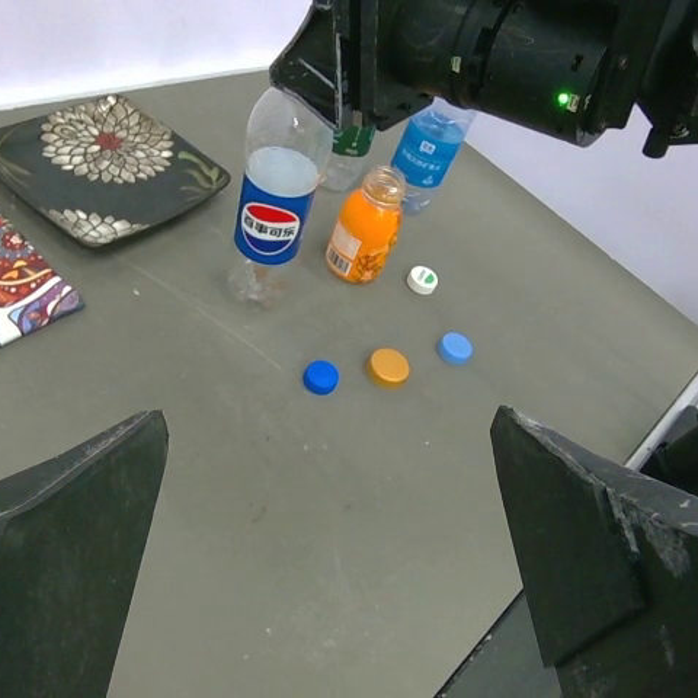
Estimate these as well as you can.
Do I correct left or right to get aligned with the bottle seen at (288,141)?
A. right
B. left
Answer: B.
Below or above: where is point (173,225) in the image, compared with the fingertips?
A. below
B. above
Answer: B.
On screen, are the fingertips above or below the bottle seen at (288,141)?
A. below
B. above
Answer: A.
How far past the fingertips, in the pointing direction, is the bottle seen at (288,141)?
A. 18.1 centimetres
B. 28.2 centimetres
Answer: B.
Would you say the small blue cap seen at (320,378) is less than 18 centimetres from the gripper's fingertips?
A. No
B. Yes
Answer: A.
